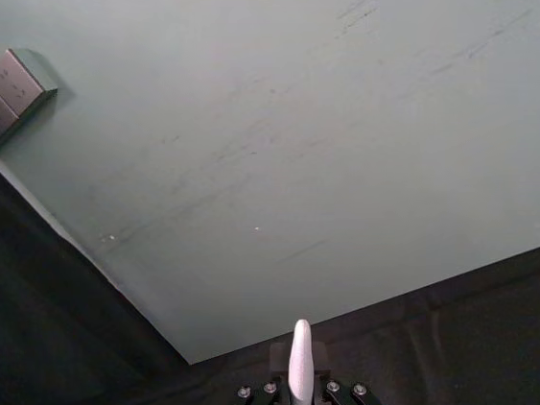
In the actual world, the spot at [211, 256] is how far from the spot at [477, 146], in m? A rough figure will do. 0.57 m
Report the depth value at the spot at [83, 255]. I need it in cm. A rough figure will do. 91 cm
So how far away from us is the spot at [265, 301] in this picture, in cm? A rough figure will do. 87 cm
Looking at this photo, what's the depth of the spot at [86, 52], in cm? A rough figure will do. 69 cm
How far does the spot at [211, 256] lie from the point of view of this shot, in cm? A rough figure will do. 84 cm
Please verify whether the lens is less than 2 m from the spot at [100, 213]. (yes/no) Yes
